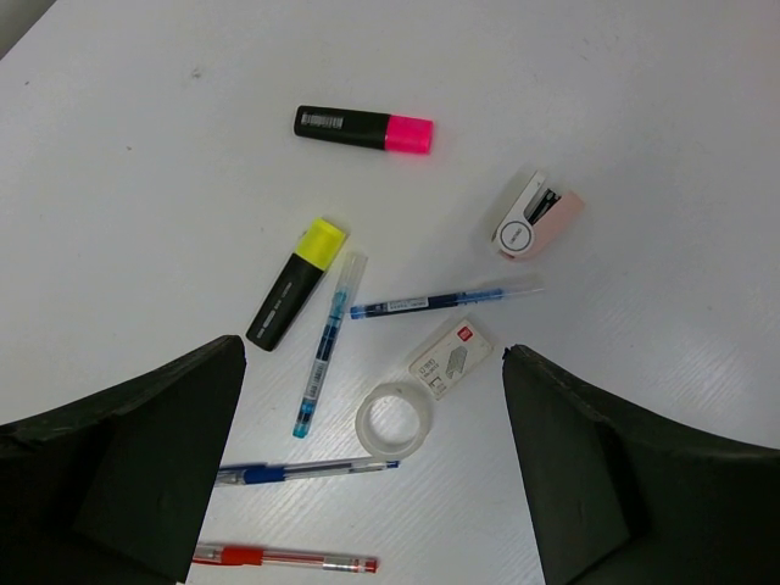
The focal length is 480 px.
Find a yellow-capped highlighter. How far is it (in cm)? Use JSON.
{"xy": [318, 249], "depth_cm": 35.0}
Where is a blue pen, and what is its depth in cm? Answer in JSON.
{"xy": [354, 267], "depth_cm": 36.0}
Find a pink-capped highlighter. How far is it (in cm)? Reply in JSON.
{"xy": [345, 127], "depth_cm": 35.6}
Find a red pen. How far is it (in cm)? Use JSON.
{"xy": [228, 555], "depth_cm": 34.6}
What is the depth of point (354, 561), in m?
0.340
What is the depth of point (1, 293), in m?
0.387
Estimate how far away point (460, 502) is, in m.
0.340
